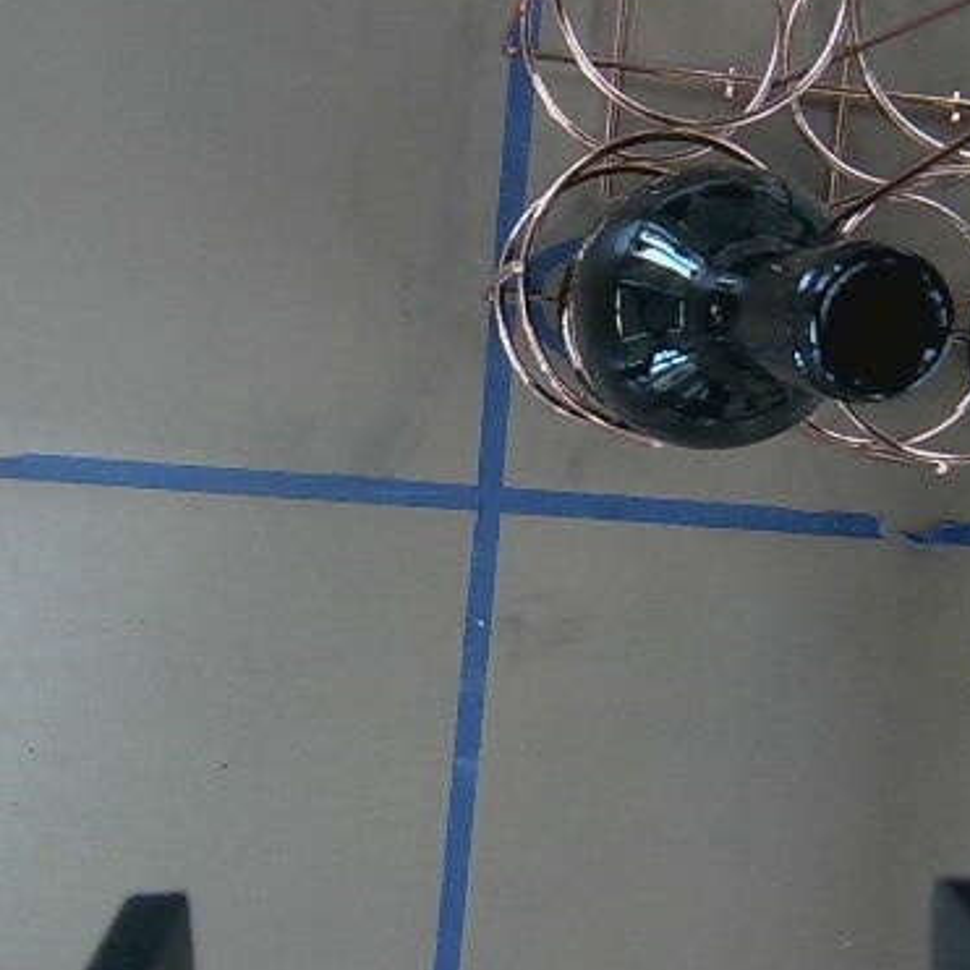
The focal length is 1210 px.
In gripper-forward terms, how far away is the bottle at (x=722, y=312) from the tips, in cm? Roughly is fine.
about 12 centimetres
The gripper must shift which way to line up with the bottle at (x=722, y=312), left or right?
right
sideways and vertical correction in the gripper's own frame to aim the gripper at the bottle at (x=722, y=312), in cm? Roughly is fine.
right 4 centimetres, then up 8 centimetres
